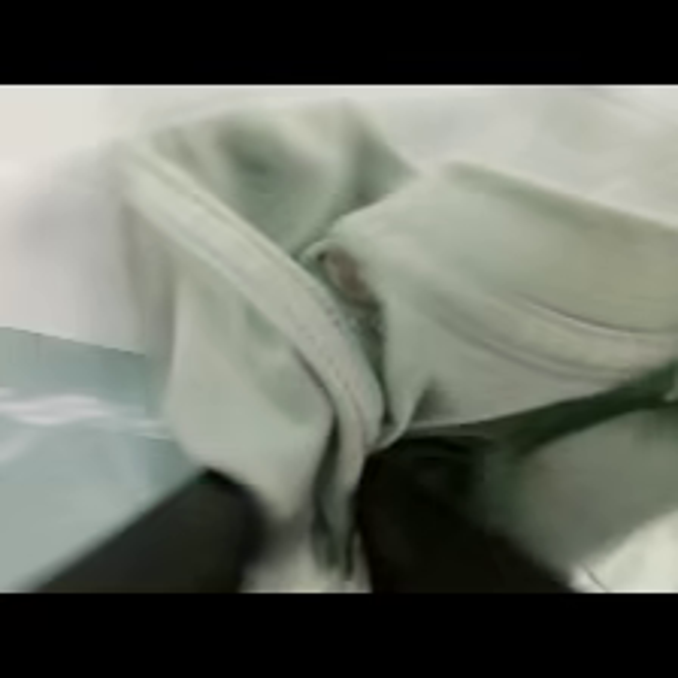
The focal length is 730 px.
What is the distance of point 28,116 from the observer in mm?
173
